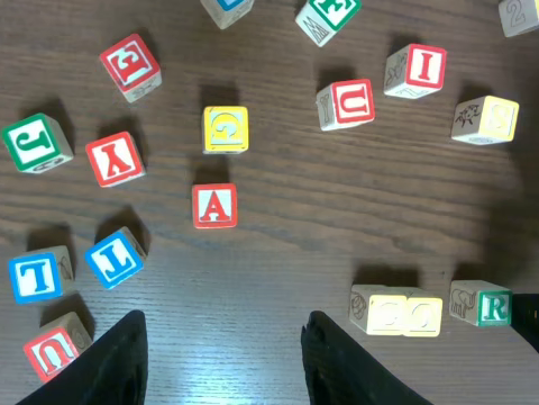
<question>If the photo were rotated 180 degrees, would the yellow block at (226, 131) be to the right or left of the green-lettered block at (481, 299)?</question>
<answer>right</answer>
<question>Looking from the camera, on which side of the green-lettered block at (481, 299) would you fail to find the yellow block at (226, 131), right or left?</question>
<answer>right</answer>
